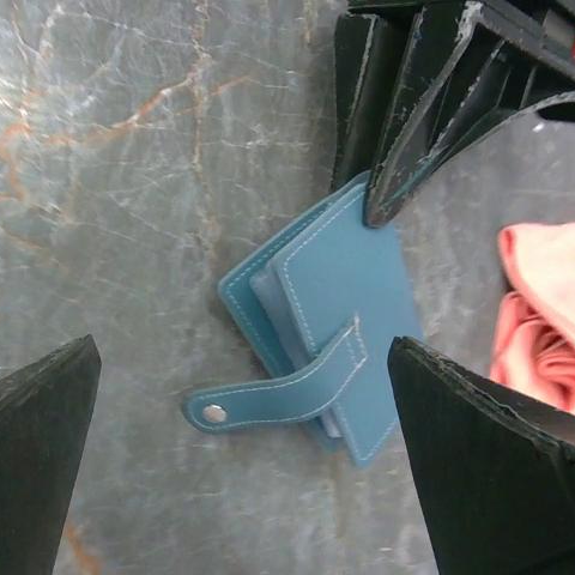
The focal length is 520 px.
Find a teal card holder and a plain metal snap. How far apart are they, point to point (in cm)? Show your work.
Teal card holder: at (343, 282), depth ≈ 20.1 cm
Plain metal snap: at (213, 413), depth ≈ 19.7 cm
Offset in the image plane ≈ 7.1 cm
Depth offset = 20.1 − 19.7 = 0.4 cm
Total distance = √(offset in the image plane² + depth offset²) = √(7.1² + 0.4²) = 7.1 cm
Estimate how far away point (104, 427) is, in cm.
18.8
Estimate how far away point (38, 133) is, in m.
0.17
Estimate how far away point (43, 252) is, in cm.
17.6
